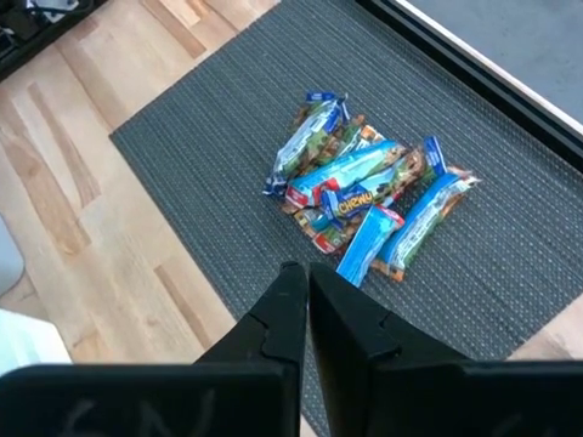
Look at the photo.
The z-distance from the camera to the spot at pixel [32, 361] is 36.0 cm.
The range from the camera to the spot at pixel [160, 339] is 41.3 cm.
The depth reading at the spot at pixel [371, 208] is 37.8 cm.
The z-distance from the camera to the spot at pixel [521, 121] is 41.8 cm.
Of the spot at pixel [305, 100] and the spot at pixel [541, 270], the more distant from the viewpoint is the spot at pixel [305, 100].
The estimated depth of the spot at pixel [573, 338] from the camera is 35.3 cm.
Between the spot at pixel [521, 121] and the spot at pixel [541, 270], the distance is 15.4 cm.
